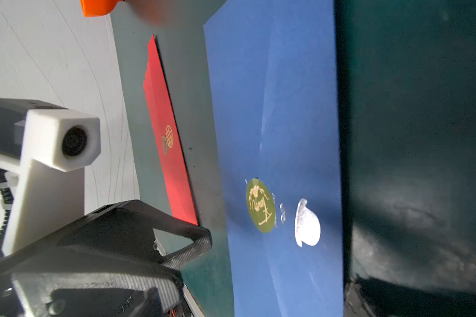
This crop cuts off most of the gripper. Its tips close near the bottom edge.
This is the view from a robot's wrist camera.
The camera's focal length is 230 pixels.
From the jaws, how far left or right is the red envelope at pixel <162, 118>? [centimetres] Something like 11 cm to the left.
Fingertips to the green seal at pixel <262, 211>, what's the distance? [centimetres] Looks like 5 cm.
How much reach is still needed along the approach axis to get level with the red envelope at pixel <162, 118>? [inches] 9 in along the approach axis.
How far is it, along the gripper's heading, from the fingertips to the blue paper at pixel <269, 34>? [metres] Close to 0.06 m.
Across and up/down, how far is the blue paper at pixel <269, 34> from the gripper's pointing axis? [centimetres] It's 1 cm to the right and 9 cm up in the gripper's frame.
